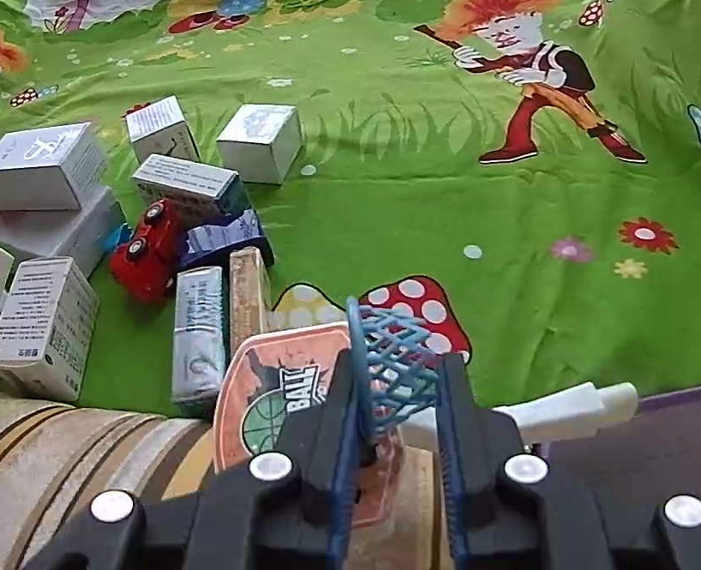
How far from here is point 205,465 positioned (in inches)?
6.71

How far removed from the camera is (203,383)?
0.22 meters

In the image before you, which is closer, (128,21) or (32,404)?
(32,404)

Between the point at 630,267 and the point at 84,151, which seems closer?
the point at 630,267

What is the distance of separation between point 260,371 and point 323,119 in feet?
0.87

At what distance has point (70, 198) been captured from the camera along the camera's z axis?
0.29 meters

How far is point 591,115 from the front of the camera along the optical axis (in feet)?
1.15

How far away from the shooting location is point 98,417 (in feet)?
0.67

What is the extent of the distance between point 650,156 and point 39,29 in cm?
66.8

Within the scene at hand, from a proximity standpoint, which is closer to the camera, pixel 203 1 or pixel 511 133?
pixel 511 133

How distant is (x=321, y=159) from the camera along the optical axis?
345 mm

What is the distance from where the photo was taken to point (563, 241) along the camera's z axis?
0.28m

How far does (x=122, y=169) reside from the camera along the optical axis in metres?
0.37

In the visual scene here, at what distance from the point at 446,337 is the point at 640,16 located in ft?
1.05

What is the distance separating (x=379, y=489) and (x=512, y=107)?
322 mm

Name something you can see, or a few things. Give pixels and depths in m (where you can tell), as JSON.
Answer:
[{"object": "toy basketball hoop", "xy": [394, 346]}, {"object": "orange backboard", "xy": [274, 389], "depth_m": 0.143}]

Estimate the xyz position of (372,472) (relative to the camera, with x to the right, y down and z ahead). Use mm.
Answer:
(4, 44, 118)

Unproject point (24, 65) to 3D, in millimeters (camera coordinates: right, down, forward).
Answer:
(-391, -241, 495)
